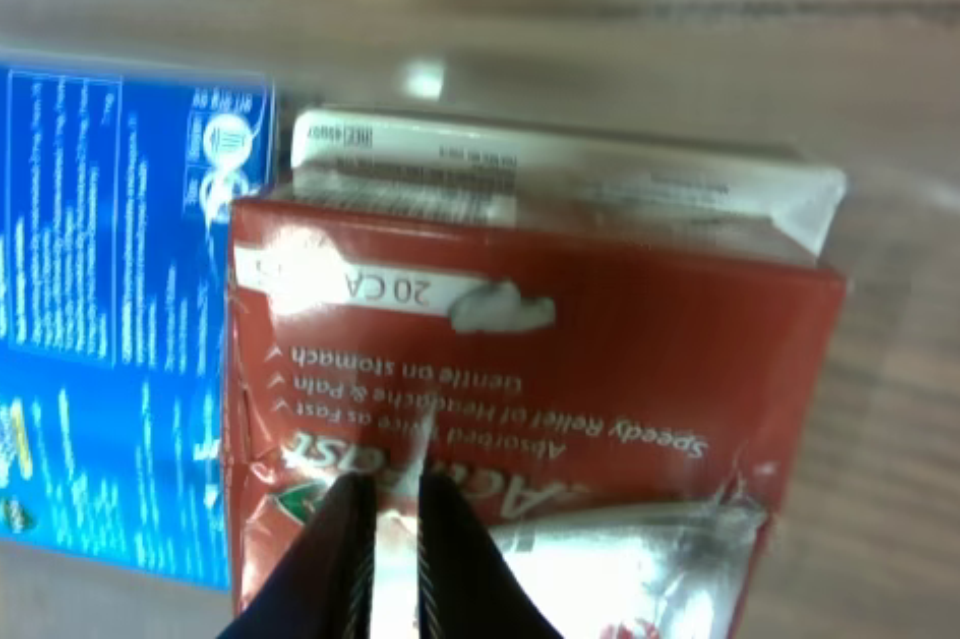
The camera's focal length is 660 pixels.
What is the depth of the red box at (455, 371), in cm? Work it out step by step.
Physical span ≈ 7.7 cm
Opposite edges: (231, 350), (808, 404)
Apparent span = √((808 − 231)² + (404 − 350)²) = 580 px
Distance from the camera = focal length × physical span / apparent span = 660 × 7.7 / 580 = 8.8 cm
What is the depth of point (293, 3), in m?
0.138
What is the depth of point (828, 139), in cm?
12.4
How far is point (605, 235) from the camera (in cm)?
8.4
